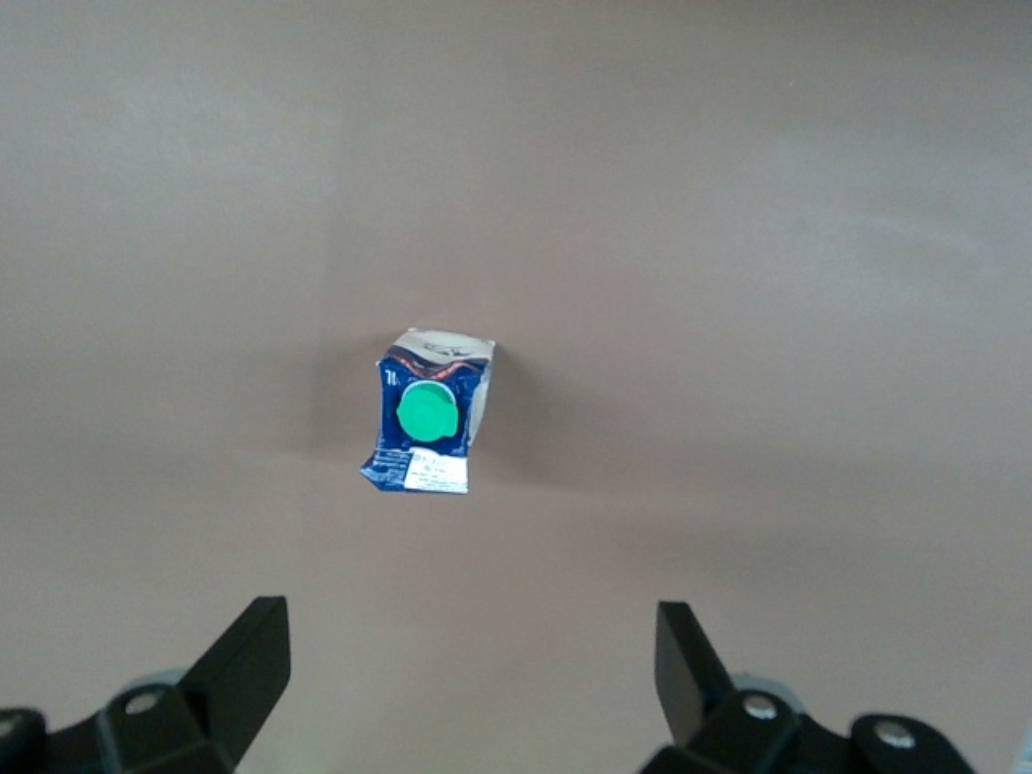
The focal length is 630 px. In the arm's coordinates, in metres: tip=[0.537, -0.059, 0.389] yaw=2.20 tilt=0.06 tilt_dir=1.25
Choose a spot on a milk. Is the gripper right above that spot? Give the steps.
Milk: pixel (429, 416)
Spot straight below the gripper: (489, 386)
Offset right in the picture ≈ -0.032 m
Offset up in the picture ≈ 0.016 m, ignoring height (the point only appears below the landing spot because of the viewpoint)
Picture right, in the arm's axes = (cos(yaw), sin(yaw)) = (cos(2.20), sin(2.20)) = (-0.589, 0.808)
Picture up, in the arm's axes = (-sin(yaw), cos(yaw)) = (-0.808, -0.589)
Move = offset right × picture right + offset up × picture up = -0.032 × (-0.589, 0.808) + 0.016 × (-0.808, -0.589) = (0.006, -0.035) m
Goal = tip + move = (0.537, -0.059) + (0.006, -0.035) = (0.543, -0.094) m
Length of the move = √(0.006² + (-0.035)²) = 0.036 m
Lined up (within 0.02 m)? 0.036 ≥ 0.02, so no
